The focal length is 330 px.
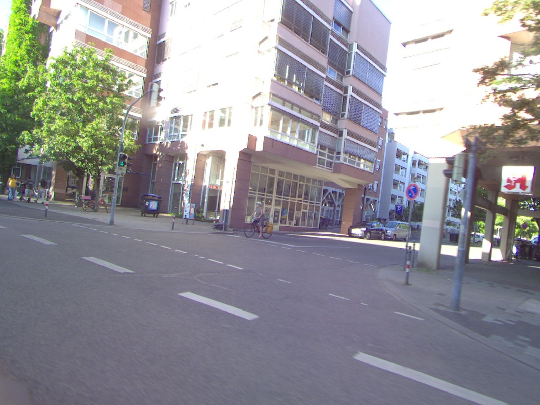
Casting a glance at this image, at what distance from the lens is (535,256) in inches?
1021

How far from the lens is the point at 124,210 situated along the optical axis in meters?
27.3

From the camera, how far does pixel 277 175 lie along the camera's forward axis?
30.4 metres

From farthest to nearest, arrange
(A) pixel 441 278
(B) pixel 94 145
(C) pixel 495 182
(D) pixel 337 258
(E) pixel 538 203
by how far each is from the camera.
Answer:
1. (E) pixel 538 203
2. (B) pixel 94 145
3. (C) pixel 495 182
4. (D) pixel 337 258
5. (A) pixel 441 278

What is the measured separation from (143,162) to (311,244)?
836 inches

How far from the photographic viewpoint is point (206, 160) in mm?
25877

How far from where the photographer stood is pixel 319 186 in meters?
34.7

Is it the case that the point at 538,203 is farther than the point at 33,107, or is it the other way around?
the point at 538,203

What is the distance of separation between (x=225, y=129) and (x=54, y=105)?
1031 cm

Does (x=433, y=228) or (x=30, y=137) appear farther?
(x=30, y=137)

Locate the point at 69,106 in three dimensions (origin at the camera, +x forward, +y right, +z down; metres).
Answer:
(22.50, -12.83, -5.90)

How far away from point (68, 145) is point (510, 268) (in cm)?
2464

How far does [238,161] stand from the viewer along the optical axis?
21.8m

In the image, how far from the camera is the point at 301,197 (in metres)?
33.3

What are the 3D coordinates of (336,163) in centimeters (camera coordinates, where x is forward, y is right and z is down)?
(2769, 558, -313)

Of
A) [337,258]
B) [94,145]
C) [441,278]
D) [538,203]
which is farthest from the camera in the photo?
[538,203]

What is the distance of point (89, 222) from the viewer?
1498 cm

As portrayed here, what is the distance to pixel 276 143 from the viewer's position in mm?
21951

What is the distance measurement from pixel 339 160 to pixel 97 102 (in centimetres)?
1805

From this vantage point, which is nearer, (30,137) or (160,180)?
(30,137)

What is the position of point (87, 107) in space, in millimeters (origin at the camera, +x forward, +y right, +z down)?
(22609, -11764, -5930)

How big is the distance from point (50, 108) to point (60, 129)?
10.6ft

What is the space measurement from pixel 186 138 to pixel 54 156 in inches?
345
